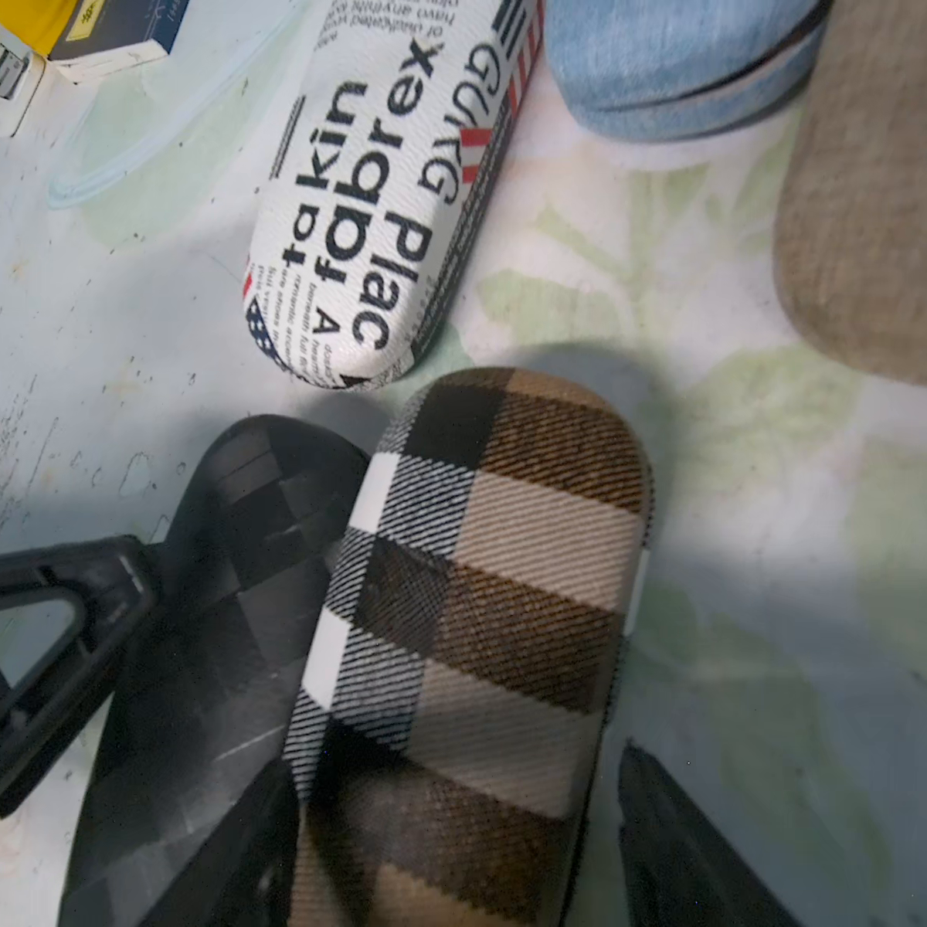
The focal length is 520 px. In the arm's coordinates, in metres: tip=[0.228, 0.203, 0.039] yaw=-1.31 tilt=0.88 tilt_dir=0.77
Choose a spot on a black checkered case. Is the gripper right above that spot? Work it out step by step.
Black checkered case: pixel (221, 626)
Where the gripper would land: (453, 772)
Error right in the picture ~ -0.060 m
Error up in the picture ~ 0.023 m
Picture right, in the arm's axes = (cos(yaw), sin(yaw)) = (cos(-1.31), sin(-1.31)) = (0.258, -0.966)
Picture up, in the arm's axes = (-sin(yaw), cos(yaw)) = (0.966, 0.258)
Move = error right * picture right + error up * picture up = -0.060 * (0.258, -0.966) + 0.023 * (0.966, 0.258) = (0.007, 0.064) m
Target = tip + move = (0.228, 0.203) + (0.007, 0.064) = (0.235, 0.267) m
Length of the move = sqrt(0.007**2 + 0.064**2) = 0.064 m
Lined up (within 0.02 m)? 0.064 >= 0.02, so no
